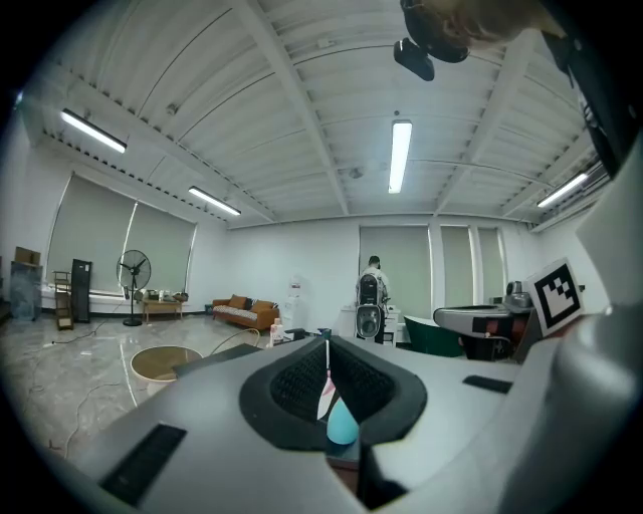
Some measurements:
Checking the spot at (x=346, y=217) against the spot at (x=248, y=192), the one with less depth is the spot at (x=248, y=192).
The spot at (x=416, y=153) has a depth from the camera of 1.54 m.
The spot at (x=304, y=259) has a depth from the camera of 3.42 m.
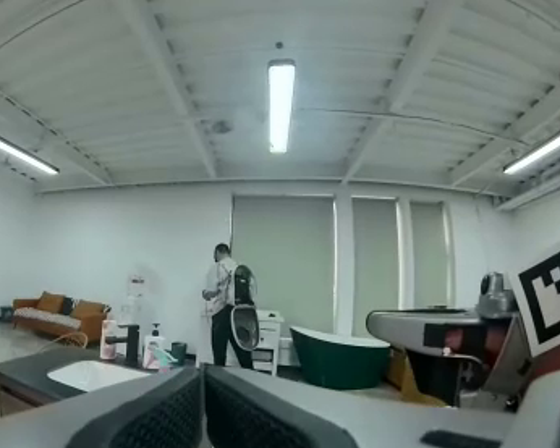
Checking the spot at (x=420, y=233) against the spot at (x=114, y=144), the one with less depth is the spot at (x=114, y=144).
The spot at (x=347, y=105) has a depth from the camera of 2.39 m.
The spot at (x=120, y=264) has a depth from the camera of 3.15 m.
